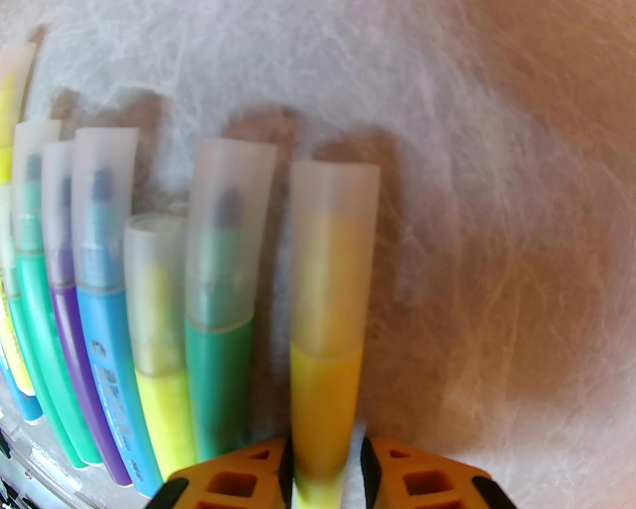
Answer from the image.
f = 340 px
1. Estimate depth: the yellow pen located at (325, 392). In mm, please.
roughly 63 millimetres
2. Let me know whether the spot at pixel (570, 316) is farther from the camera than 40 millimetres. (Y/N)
Y
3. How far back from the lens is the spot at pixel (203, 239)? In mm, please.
roughly 59 millimetres
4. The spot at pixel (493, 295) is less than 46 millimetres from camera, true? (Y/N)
N
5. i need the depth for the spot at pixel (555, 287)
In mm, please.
roughly 65 millimetres
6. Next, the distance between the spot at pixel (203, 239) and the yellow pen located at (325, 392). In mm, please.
roughly 38 millimetres
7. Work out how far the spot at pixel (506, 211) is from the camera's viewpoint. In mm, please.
roughly 61 millimetres
